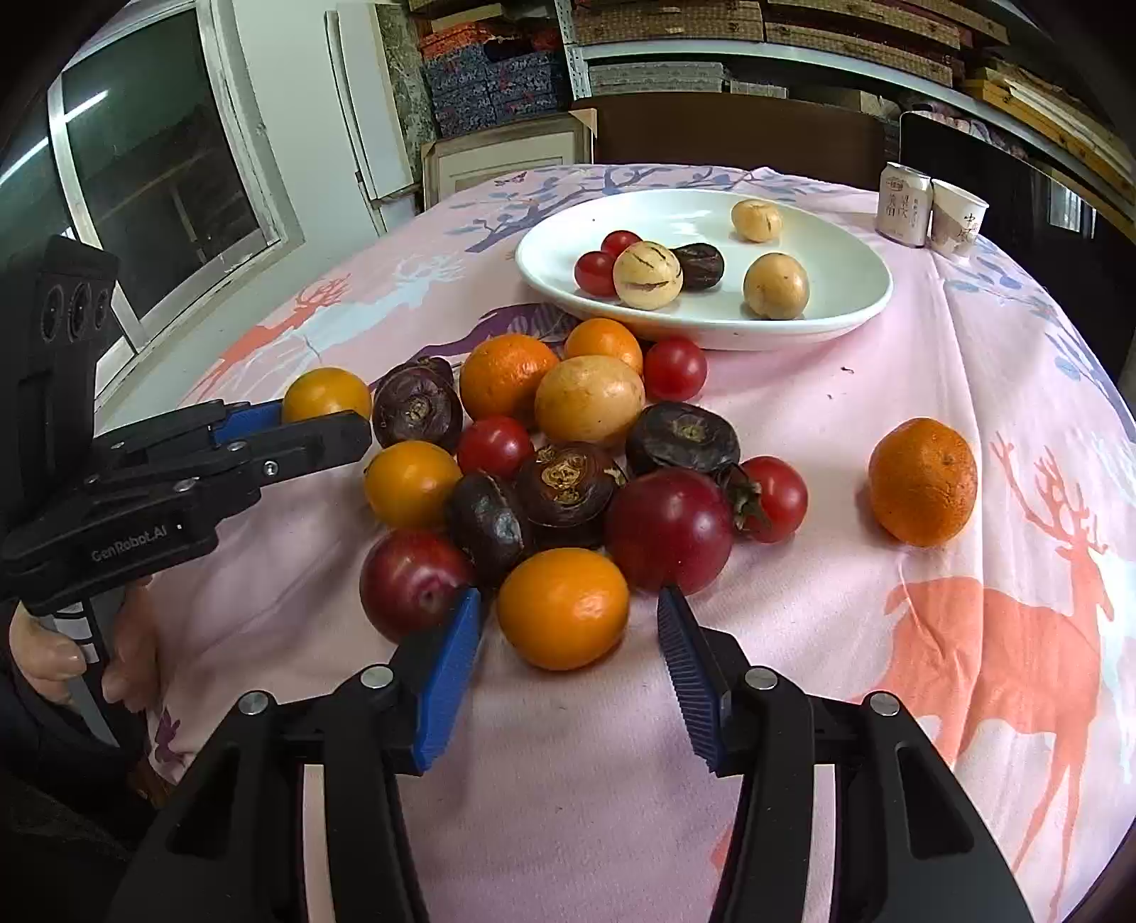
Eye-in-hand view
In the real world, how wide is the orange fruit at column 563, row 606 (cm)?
~3.6 cm
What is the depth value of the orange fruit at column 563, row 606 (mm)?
~108 mm
